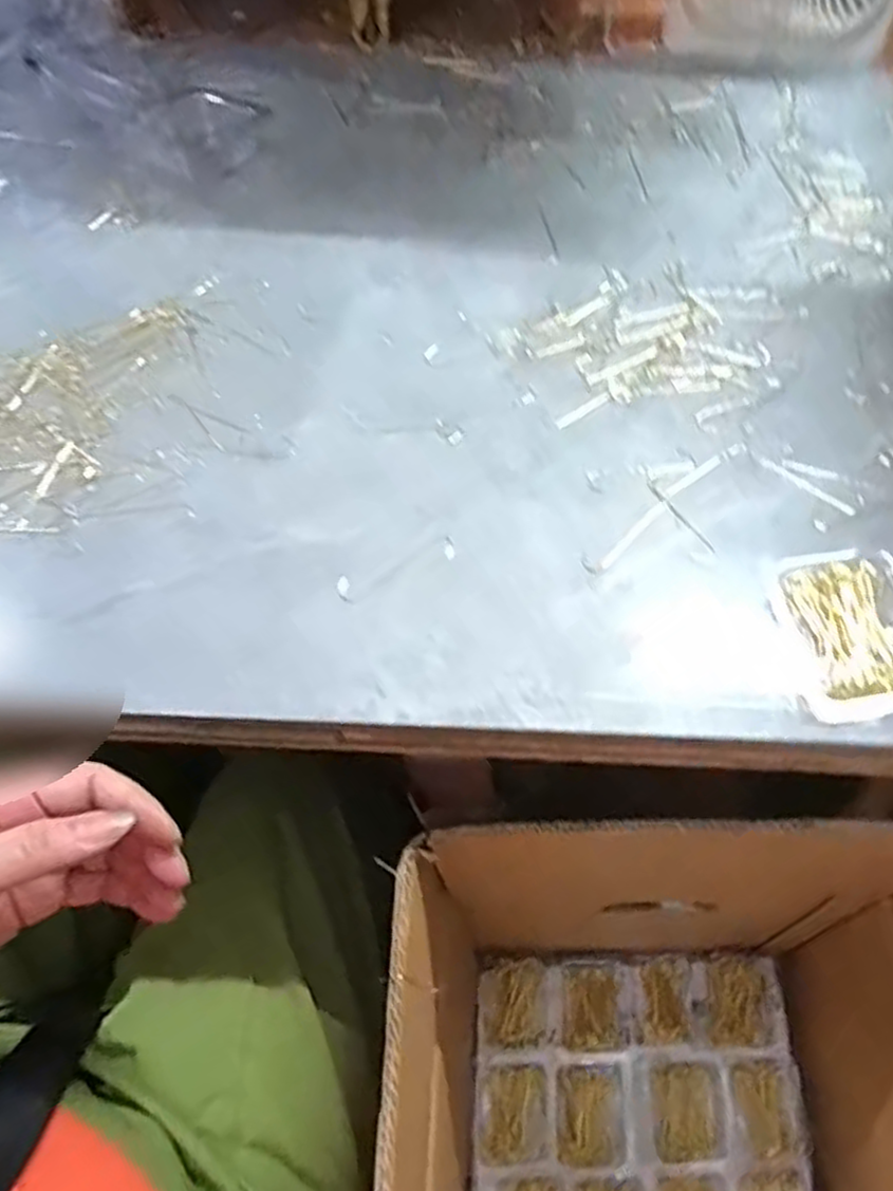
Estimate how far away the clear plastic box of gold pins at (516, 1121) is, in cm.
66.1
